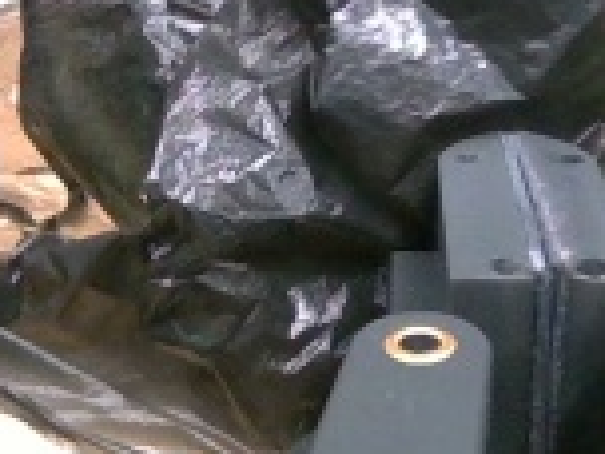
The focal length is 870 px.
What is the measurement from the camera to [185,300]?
5.15 inches

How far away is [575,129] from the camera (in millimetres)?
137

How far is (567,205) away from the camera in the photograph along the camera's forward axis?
92 mm

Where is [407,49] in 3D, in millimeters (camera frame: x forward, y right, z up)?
(132, 17, 28)

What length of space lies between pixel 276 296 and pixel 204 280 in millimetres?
11

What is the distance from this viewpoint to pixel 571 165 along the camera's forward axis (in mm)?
107

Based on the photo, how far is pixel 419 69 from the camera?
13.0cm

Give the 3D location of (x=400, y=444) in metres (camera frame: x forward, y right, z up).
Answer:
(0.062, 0.007, -0.015)

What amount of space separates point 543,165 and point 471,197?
17mm

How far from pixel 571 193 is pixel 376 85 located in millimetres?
42

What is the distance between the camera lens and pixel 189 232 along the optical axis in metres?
0.13

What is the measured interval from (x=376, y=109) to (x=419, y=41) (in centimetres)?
1.5

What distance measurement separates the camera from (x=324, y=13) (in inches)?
5.56

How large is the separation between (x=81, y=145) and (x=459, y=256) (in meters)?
0.10

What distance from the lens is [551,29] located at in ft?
0.42

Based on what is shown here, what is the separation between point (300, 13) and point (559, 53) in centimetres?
4.6

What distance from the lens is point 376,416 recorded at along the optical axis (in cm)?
6.5

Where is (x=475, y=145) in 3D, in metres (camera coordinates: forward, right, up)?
(0.116, 0.024, 0.011)
